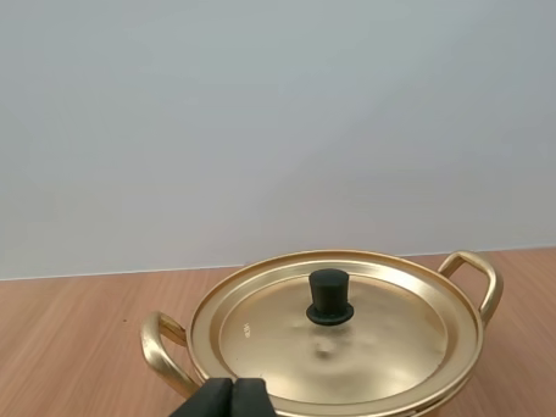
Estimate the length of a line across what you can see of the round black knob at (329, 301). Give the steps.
True size ≈ 3.2 cm
Edge pixels: (329, 268), (329, 324)
Size in pixels = 324 - 268 = 56 px
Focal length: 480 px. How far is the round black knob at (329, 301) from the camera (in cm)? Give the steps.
Distance = focal length × true size / size in pixels = 480 × 3.2 / 56 = 27.4 cm
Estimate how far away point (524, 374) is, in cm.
33.3
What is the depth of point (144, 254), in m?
0.493
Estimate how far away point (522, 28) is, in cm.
40.4
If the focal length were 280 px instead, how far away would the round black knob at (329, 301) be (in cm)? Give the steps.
Distance = focal length × true size / size in pixels = 280 × 3.2 / 56 = 16.0 cm
